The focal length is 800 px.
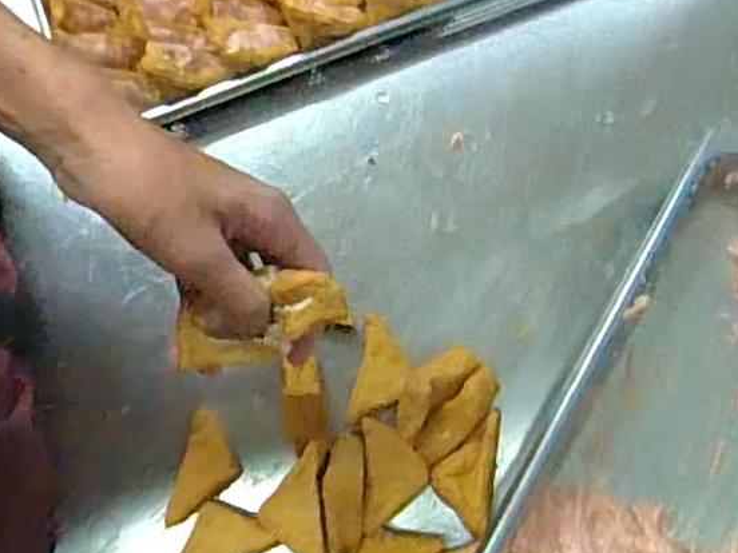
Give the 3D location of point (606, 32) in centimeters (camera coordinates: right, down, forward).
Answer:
(20.6, -21.2, 67.1)

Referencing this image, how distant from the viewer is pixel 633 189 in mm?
628

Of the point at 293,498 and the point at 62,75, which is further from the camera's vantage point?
the point at 293,498

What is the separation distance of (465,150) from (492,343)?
160 millimetres

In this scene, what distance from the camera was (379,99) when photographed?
2.127ft

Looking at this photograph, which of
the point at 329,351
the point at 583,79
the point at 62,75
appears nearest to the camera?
the point at 62,75

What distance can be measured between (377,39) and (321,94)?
0.06 m

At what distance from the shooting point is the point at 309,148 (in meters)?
0.64

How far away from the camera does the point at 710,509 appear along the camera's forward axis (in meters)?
0.57

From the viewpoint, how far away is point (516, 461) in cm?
57.1

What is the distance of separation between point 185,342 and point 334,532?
0.719 feet

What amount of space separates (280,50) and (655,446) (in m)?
0.41

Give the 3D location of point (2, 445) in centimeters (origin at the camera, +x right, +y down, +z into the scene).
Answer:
(-21.2, 9.6, 48.5)

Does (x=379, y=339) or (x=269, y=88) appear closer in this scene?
(x=379, y=339)

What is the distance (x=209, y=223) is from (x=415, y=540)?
29.9 cm

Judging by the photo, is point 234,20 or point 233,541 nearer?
point 233,541

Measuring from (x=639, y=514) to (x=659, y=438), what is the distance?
60mm

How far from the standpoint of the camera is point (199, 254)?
373mm

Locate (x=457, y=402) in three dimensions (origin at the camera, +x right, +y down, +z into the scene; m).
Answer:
(0.064, 0.088, 0.575)

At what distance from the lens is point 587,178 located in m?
0.64

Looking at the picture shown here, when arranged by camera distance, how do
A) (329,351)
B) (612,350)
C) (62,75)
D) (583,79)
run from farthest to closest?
(583,79) → (329,351) → (612,350) → (62,75)

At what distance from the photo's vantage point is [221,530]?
558 mm

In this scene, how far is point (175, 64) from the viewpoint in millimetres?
598
